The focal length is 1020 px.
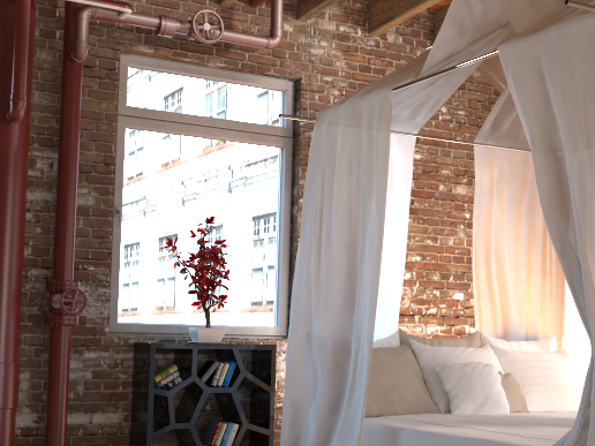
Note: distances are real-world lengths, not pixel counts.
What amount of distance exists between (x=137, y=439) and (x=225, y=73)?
8.15ft

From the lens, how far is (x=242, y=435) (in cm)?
633

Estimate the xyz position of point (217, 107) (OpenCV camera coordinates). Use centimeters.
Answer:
(-54, -77, 688)

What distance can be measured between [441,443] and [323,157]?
1.71 meters

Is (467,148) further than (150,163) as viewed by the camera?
Yes

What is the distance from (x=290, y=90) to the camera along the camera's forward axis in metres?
7.13

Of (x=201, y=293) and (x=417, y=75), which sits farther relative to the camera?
(x=201, y=293)

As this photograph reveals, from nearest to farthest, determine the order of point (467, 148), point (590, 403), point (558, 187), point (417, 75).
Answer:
point (590, 403)
point (558, 187)
point (417, 75)
point (467, 148)

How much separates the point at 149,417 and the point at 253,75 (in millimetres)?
2434

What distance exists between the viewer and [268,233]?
6977 mm

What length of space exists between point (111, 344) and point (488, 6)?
3.05 metres

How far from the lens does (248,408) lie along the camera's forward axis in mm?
6690

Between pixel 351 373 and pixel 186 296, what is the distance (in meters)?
1.96

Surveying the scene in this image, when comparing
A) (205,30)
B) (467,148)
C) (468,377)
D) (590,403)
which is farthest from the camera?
(467,148)

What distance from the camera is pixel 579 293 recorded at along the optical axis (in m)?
3.81

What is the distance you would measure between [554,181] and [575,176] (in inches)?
6.7

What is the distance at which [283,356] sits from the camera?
6842mm

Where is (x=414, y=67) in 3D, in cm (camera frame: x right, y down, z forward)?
(61, -81, 531)

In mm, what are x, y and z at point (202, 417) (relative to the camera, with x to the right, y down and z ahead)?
(-605, 1256, 6537)

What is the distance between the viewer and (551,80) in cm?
393

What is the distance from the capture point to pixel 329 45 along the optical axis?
7.23 meters

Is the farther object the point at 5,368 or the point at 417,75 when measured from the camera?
the point at 5,368

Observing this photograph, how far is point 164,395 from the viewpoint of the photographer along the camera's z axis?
6.12 metres
